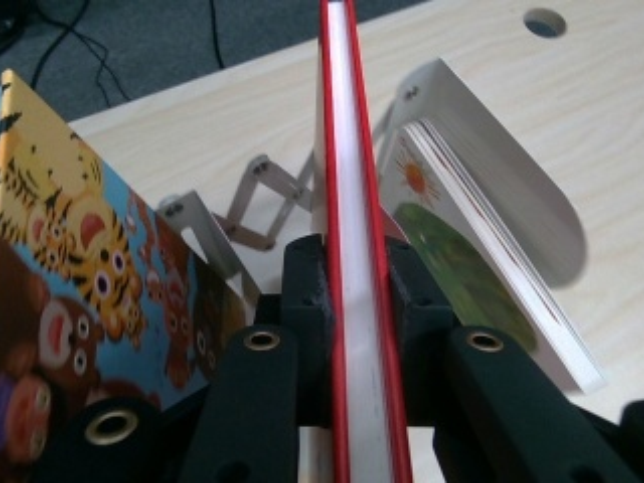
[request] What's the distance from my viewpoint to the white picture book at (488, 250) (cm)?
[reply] roughly 24.5 cm
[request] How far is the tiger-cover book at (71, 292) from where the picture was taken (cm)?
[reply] roughly 11.9 cm
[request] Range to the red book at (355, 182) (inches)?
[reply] roughly 4.0 in
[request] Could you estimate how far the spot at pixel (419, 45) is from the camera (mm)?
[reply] roughly 482 mm
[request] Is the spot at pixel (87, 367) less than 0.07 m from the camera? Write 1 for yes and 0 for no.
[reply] 0
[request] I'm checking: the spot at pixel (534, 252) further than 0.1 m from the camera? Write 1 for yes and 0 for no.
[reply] 1
